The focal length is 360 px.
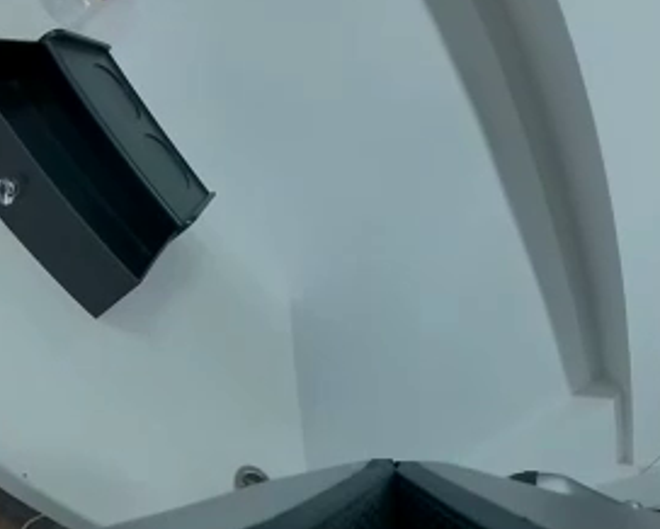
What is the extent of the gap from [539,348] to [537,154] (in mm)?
605

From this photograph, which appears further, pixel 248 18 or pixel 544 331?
pixel 544 331

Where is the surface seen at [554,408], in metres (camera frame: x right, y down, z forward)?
(0.833, 0.542, 1.150)

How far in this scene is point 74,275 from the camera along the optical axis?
0.264 m

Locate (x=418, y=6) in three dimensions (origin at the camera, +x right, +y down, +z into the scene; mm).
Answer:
(149, -481, 590)

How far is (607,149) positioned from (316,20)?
597mm

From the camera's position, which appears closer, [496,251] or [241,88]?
[241,88]

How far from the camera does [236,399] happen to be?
41.9cm

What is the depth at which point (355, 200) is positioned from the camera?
0.731 meters

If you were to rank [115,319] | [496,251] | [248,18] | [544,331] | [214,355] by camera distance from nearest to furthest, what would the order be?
1. [115,319]
2. [214,355]
3. [248,18]
4. [496,251]
5. [544,331]

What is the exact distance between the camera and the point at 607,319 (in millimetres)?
907

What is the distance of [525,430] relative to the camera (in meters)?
1.183

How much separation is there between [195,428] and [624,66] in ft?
2.923

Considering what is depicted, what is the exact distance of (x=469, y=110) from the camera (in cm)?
68.5

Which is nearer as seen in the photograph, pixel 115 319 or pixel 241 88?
pixel 115 319

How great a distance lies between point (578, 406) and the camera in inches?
44.02

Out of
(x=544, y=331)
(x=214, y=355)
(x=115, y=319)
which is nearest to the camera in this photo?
(x=115, y=319)

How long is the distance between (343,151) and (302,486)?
66.5cm

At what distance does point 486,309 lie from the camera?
2.925 ft

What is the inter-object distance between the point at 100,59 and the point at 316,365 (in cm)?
73.1

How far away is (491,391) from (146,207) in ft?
3.506

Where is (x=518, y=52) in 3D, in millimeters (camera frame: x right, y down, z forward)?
(375, -451, 644)

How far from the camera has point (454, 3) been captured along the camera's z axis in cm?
59.3
